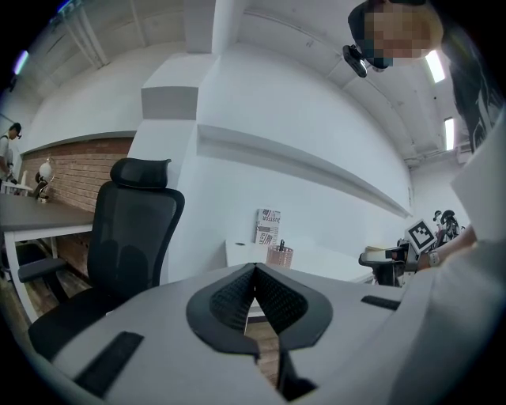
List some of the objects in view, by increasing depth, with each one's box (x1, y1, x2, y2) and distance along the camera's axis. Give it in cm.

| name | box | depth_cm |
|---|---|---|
| pink pen holder | [266, 245, 293, 268] | 34.9 |
| white printed box | [255, 209, 281, 244] | 86.1 |

